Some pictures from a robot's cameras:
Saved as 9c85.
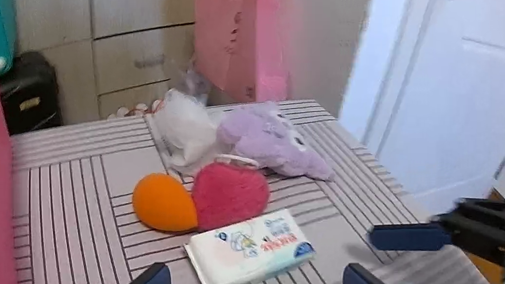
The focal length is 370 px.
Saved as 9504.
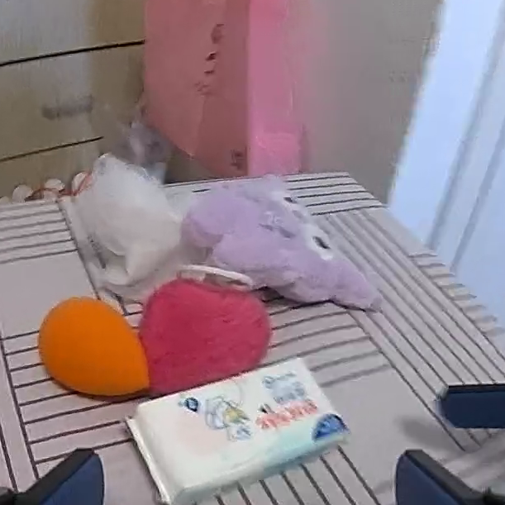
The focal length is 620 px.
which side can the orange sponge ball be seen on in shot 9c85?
left
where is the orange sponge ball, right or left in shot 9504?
left
